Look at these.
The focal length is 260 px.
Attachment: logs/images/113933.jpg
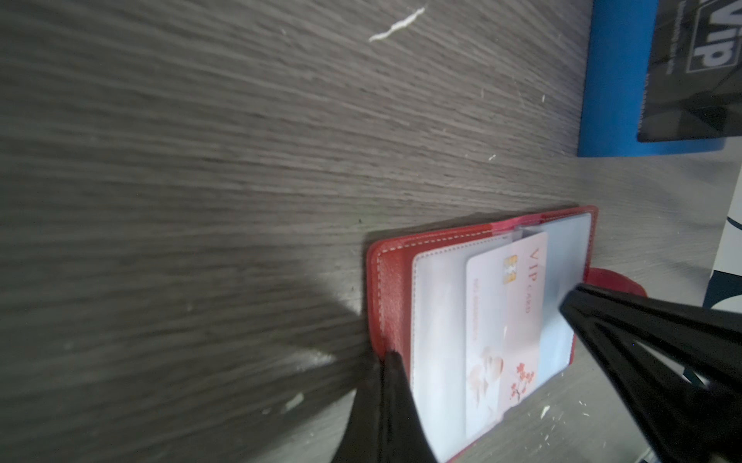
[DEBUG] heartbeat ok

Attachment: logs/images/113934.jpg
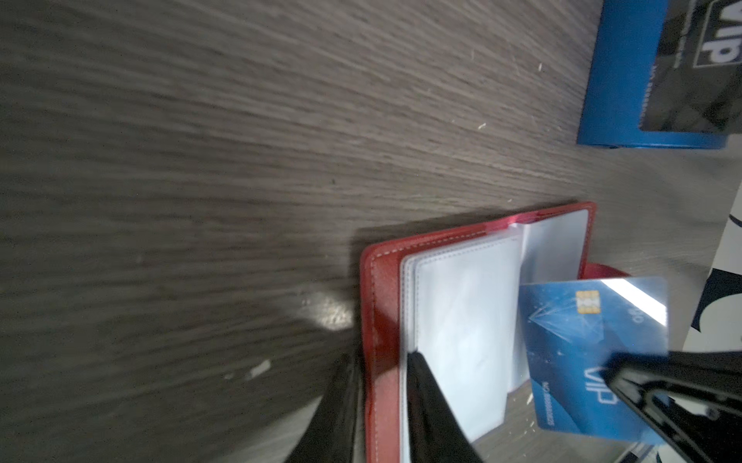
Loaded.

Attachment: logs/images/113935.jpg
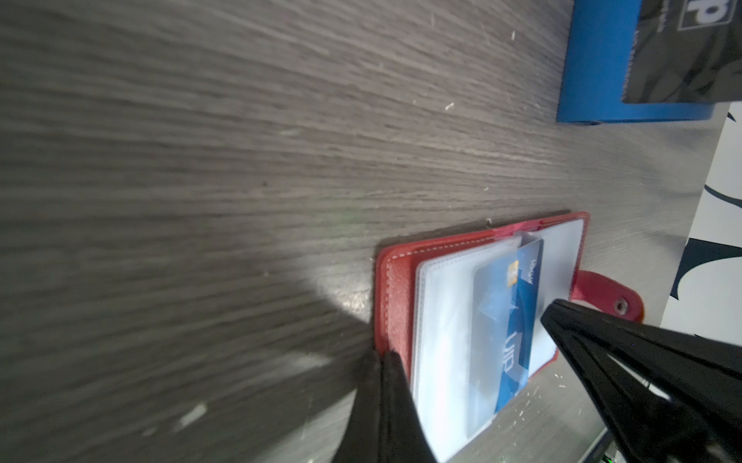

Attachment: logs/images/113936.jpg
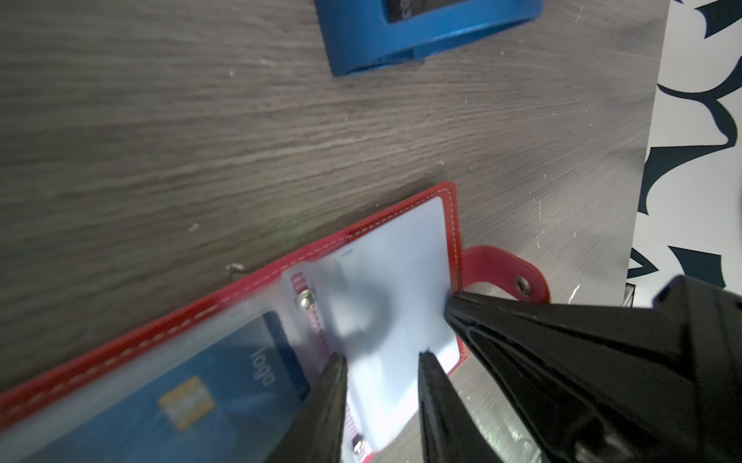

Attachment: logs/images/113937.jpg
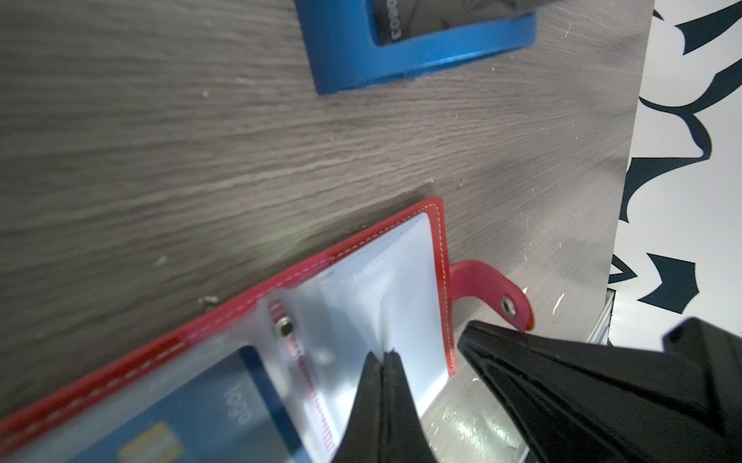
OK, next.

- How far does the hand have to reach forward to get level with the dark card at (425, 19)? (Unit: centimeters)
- ~2 centimetres
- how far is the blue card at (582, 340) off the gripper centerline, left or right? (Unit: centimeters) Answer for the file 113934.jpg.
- right 9 centimetres
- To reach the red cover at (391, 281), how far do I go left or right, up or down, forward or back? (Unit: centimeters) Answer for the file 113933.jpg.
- right 1 centimetre, up 3 centimetres and forward 1 centimetre
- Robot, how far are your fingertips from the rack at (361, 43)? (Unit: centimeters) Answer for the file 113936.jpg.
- ~10 centimetres
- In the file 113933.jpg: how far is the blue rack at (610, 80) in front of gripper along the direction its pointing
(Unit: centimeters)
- ~8 centimetres
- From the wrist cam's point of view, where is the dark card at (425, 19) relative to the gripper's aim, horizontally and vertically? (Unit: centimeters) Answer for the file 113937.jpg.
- right 1 centimetre and up 10 centimetres
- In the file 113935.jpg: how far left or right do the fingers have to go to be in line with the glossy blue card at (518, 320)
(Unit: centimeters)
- right 7 centimetres
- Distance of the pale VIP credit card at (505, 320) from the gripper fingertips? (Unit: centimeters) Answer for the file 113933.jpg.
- ~7 centimetres
